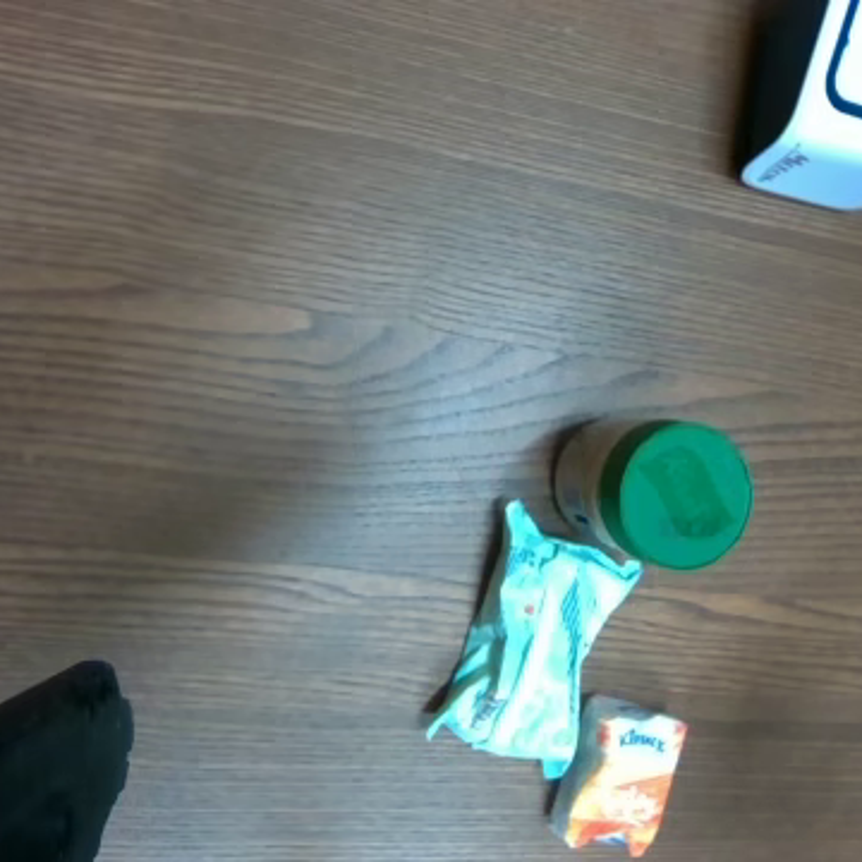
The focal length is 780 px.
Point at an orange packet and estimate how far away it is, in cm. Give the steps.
Pixel: (614, 791)
Edges: (574, 766), (667, 796)
Size in the image = √((667 − 574)² + (796 − 766)²) = 98 px
True size ≈ 5.2 cm
Depth = focal length × true size / size in the image = 780 × 5.2 / 98 = 41.4 cm
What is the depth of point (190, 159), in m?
0.358
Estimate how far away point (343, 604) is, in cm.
38.3
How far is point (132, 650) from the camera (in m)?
0.357
